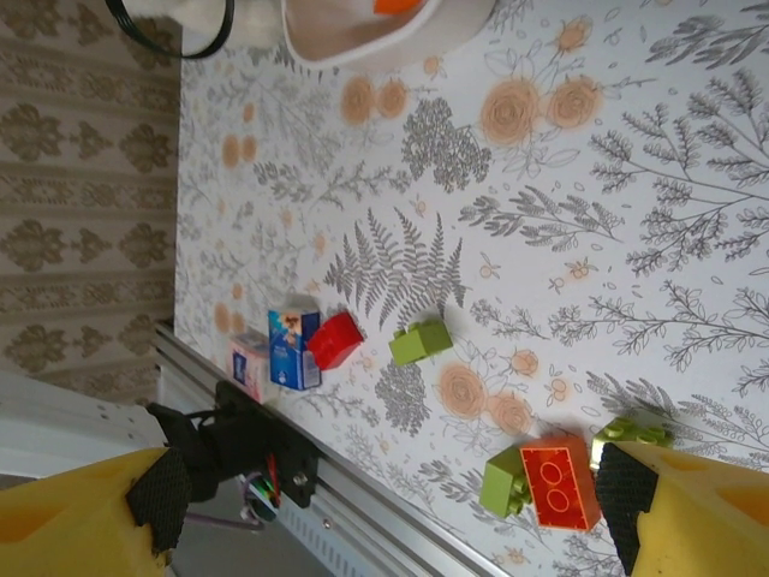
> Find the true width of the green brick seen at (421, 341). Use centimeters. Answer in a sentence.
To grasp the green brick seen at (421, 341), the gripper must open about 2.4 cm.
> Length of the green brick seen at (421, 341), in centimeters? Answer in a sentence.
The longest visible dimension of the green brick seen at (421, 341) is 4.5 cm.
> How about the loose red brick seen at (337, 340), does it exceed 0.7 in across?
yes
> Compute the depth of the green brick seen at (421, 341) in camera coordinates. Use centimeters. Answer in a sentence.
The camera is separated from the green brick seen at (421, 341) by 32.4 cm.
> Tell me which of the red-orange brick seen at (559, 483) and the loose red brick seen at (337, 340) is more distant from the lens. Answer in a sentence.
In terms of distance to the camera, between the red-orange brick seen at (559, 483) and the loose red brick seen at (337, 340) the larger belongs to the loose red brick.
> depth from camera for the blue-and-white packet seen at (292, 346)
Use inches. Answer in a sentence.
Relative to the camera, the blue-and-white packet seen at (292, 346) sits at a depth of 17.3 in.
